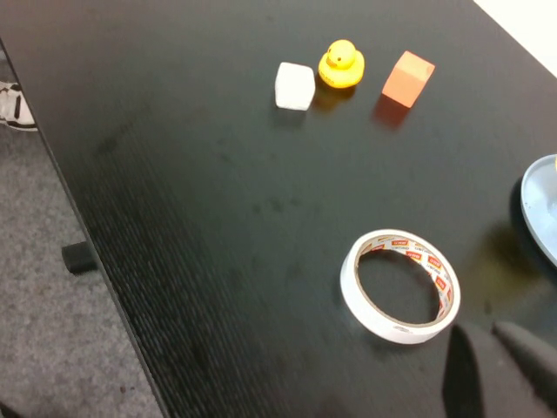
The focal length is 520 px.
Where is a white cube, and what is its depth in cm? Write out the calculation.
Pixel: (294, 83)
Endpoints: (290, 109), (299, 64)
Size in pixels = √((299 - 290)² + (109 - 64)²) = 46 px
Physical size ≈ 4.1 cm
Depth = focal length × physical size / size in pixels = 520 × 4.1 / 46 = 46.3 cm
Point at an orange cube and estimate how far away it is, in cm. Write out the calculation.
Pixel: (409, 77)
Endpoints: (393, 70), (423, 87)
Size in pixels = √((423 - 393)² + (87 - 70)²) = 34 px
Physical size ≈ 3.3 cm
Depth = focal length × physical size / size in pixels = 520 × 3.3 / 34 = 50.5 cm
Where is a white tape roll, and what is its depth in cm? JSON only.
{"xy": [405, 243], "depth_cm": 41.6}
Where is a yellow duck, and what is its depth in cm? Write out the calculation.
Pixel: (341, 64)
Endpoints: (325, 82), (357, 50)
Size in pixels = √((357 - 325)² + (82 - 50)²) = 45 px
Physical size ≈ 4.2 cm
Depth = focal length × physical size / size in pixels = 520 × 4.2 / 45 = 48.5 cm
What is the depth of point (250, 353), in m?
0.348
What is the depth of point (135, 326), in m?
0.341
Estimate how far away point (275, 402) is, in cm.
33.3
